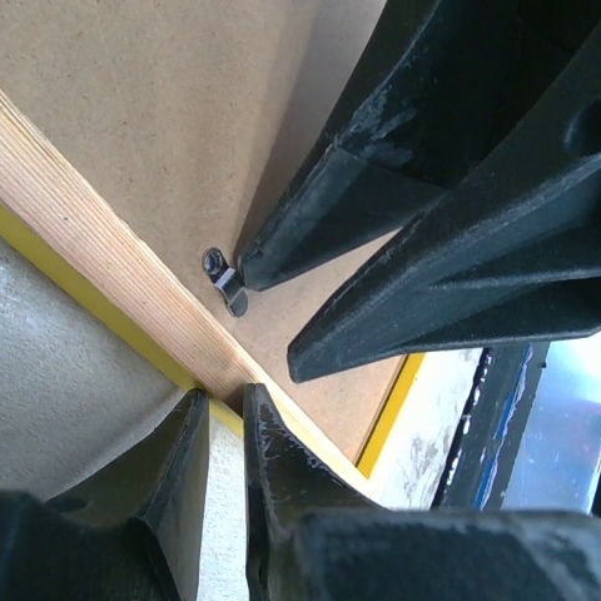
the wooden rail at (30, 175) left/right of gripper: left
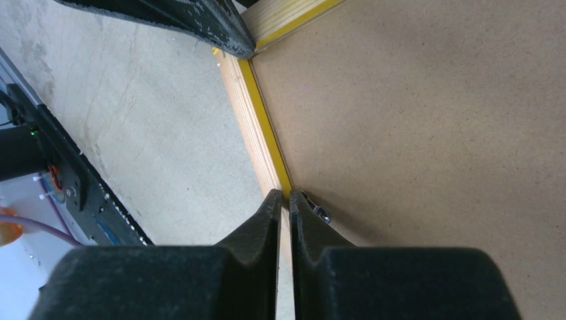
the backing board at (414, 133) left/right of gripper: right
